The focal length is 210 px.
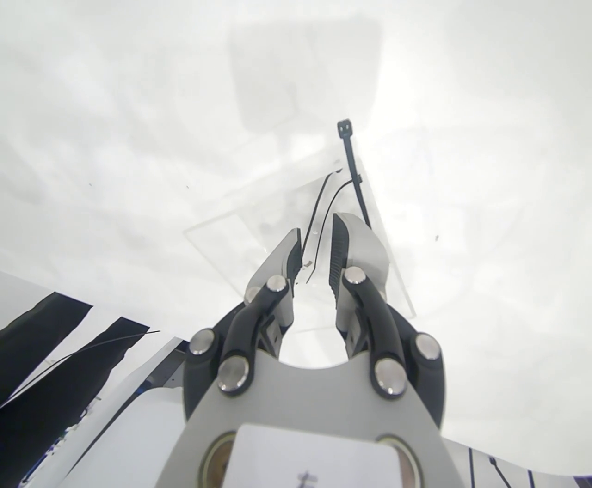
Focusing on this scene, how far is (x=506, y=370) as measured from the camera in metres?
0.19

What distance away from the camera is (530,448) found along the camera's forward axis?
0.28m

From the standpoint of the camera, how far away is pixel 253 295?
8.3 cm

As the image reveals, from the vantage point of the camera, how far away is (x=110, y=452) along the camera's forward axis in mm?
235

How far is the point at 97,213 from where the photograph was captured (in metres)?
0.17

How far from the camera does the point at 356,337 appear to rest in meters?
0.07

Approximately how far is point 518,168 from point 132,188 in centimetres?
23.5

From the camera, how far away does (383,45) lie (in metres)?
0.09

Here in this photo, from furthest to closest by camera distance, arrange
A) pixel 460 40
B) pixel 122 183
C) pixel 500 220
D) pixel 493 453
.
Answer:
pixel 493 453 > pixel 122 183 > pixel 500 220 > pixel 460 40

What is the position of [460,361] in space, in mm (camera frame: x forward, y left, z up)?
(198, -141, -128)

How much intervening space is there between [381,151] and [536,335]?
7.80 inches

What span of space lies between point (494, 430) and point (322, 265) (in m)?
0.34

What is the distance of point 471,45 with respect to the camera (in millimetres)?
83

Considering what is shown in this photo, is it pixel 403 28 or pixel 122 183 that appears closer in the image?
pixel 403 28

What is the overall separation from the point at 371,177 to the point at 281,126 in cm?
5.7

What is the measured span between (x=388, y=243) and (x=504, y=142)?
0.252 feet

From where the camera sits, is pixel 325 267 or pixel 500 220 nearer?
pixel 500 220

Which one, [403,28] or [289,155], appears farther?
[289,155]

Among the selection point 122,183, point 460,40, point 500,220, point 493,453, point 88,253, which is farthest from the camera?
point 493,453

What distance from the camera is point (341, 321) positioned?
0.08m

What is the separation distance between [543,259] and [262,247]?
0.18 m

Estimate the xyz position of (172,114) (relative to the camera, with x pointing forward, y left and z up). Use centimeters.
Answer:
(11.4, 7.8, 6.3)

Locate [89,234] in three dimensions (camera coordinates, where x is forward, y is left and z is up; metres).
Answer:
(0.180, 0.196, -0.006)
